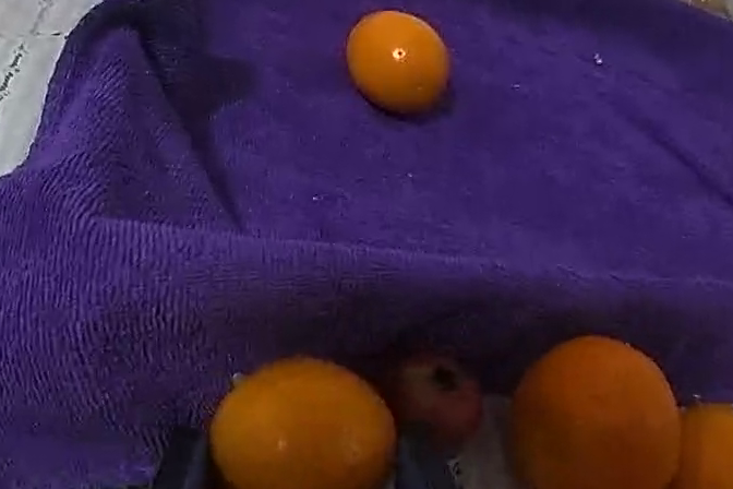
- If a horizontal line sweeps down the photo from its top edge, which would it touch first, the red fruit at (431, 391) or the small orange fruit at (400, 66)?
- The small orange fruit
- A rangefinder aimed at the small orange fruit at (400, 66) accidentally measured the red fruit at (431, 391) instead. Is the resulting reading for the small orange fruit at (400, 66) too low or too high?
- Too low
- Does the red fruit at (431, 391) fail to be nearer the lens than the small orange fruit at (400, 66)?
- No
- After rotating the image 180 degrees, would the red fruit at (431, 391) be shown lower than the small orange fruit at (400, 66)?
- No
